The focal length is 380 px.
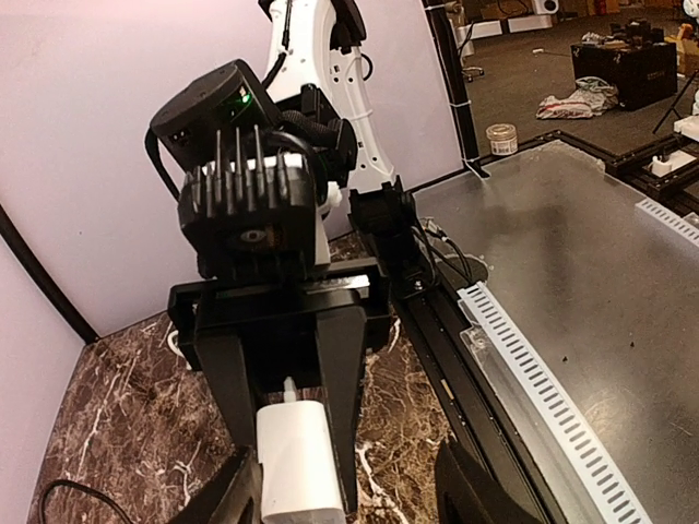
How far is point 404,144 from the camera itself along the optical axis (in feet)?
2.417

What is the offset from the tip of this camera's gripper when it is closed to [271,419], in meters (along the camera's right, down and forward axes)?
(-0.027, 0.001, 0.030)

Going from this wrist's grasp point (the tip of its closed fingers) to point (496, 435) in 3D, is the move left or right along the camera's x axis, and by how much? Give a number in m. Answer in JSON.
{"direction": "right", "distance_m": 0.156}

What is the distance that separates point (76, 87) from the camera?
541 mm

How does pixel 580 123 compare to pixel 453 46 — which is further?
pixel 580 123

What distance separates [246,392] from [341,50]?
1.373ft

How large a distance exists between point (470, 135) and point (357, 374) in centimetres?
72.3

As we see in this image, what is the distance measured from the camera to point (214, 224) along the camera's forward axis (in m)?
0.090

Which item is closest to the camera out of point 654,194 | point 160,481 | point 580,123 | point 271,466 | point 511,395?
point 271,466

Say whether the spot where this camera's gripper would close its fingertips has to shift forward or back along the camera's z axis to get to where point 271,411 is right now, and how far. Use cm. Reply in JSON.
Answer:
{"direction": "forward", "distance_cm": 3.3}

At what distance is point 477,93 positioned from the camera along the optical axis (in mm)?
3562

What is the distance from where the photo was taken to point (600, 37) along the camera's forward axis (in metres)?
2.604

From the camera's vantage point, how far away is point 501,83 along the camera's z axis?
11.943 ft

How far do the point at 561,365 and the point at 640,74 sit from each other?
3417 mm

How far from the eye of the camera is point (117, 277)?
77.1cm

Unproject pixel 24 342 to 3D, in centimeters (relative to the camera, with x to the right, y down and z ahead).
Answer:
(-68.2, 17.0, 59.6)

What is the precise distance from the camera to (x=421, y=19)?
0.596 meters

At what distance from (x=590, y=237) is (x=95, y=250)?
0.969m

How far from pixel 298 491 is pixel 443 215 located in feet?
2.053

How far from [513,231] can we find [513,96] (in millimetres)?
3433

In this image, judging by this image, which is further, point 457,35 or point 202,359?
point 457,35

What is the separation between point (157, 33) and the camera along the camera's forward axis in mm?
529

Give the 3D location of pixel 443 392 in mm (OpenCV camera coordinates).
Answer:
(117, 146, 397)

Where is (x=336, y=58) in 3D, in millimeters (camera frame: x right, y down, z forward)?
(-4, -251, 413)

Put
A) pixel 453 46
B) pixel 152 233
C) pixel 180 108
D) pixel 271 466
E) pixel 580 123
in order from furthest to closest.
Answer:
1. pixel 580 123
2. pixel 152 233
3. pixel 453 46
4. pixel 180 108
5. pixel 271 466

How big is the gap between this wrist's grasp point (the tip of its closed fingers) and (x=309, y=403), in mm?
38

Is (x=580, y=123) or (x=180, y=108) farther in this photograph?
(x=580, y=123)
